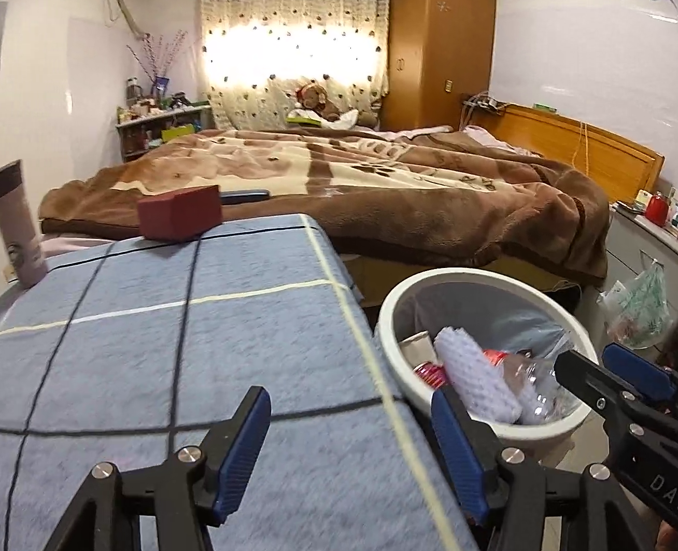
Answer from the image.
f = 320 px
Would the spot at (457, 138) be farther from the viewpoint than the red can @ (429, 372)? yes
Point to a white bin, then give the depth in cm. (458, 276), 36.9 cm
What's the z-distance of the dark red box from the camera? 40.4 cm
Guess how far the spot at (129, 448) is from the lens. 16.4 cm
